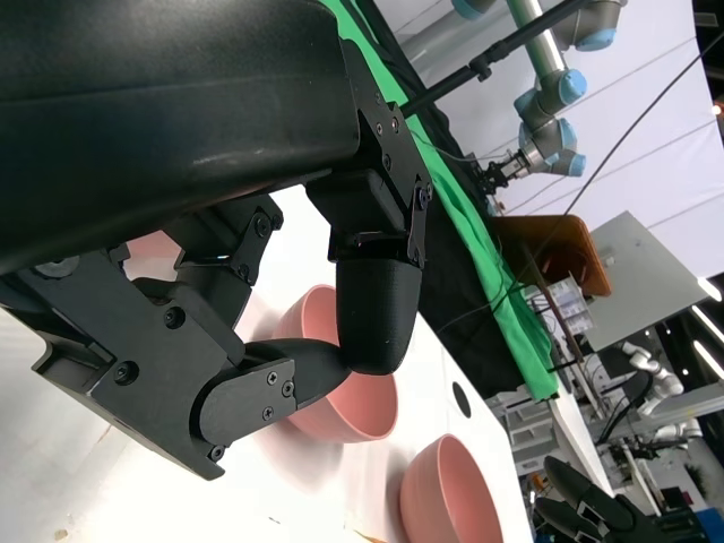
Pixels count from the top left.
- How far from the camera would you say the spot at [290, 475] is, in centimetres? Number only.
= 29.5
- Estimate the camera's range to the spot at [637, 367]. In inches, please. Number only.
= 101.6
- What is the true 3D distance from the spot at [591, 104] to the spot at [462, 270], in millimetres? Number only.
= 1450
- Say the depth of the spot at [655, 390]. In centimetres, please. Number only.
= 264.5
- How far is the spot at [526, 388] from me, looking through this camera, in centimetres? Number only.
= 112.6
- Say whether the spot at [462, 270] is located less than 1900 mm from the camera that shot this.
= Yep
